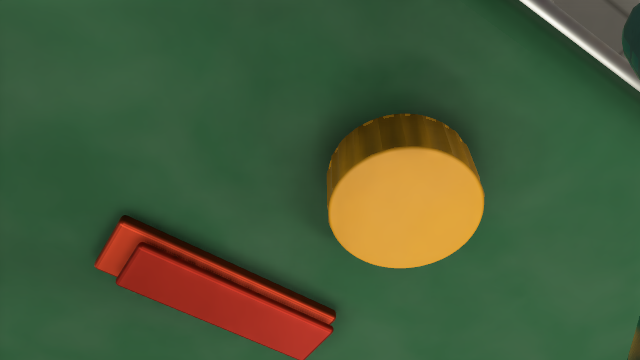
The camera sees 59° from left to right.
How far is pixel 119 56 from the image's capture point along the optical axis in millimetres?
180

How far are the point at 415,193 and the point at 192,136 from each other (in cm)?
8.0

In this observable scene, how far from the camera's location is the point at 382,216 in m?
0.189

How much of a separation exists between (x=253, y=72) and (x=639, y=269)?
177 millimetres

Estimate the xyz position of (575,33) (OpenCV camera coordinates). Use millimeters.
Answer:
(103, -59, 227)

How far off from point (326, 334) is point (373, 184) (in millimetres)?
89

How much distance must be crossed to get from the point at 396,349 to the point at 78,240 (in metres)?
0.149

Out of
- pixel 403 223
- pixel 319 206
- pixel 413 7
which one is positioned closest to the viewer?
pixel 413 7

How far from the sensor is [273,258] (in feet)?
0.756

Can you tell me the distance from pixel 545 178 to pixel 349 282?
0.089 m

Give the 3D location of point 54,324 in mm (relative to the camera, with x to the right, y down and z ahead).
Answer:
(-121, 66, 255)

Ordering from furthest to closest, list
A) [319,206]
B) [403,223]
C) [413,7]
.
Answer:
[319,206] > [403,223] > [413,7]

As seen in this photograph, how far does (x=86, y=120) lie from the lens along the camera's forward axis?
19.3 cm

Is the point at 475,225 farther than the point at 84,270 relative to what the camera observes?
No

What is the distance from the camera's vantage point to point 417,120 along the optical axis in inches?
7.34

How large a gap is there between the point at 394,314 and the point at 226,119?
4.66 inches

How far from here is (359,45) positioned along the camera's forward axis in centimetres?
17.7

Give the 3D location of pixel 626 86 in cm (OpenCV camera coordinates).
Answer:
(11.2, -3.4, 20.5)

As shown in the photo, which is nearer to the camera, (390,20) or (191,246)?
(390,20)

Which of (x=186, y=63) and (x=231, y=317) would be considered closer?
(x=186, y=63)

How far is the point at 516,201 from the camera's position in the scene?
0.212 meters

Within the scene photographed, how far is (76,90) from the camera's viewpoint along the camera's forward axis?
18.7cm

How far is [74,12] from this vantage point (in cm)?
17.1
